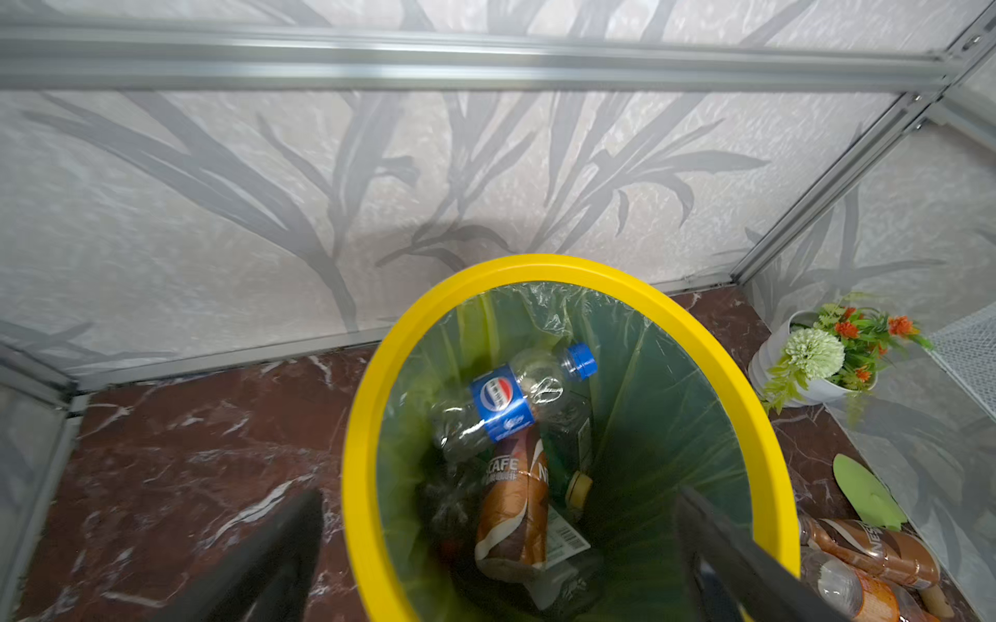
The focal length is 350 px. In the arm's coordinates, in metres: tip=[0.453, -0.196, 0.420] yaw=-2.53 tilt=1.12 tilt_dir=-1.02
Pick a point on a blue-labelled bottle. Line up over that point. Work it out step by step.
Blue-labelled bottle: at (520, 394)
Going straight down, the gripper lands at: (453, 569)
Gap right in the picture ≈ 0.043 m
Gap up in the picture ≈ 0.108 m
Picture right, in the arm's axes = (cos(yaw), sin(yaw)) = (cos(-2.53), sin(-2.53)) = (-0.819, -0.574)
Picture up, in the arm's axes = (-sin(yaw), cos(yaw)) = (0.574, -0.819)
Move = gap right · picture right + gap up · picture up = 0.043 · (-0.819, -0.574) + 0.108 · (0.574, -0.819) = (0.027, -0.113) m
Target = tip + move = (0.453, -0.196) + (0.027, -0.113) = (0.480, -0.309) m
Length of the move = √(0.027² + (-0.113)²) = 0.116 m
Lined up to begin with (within 0.02 m)? 0.116 ≥ 0.02, so no
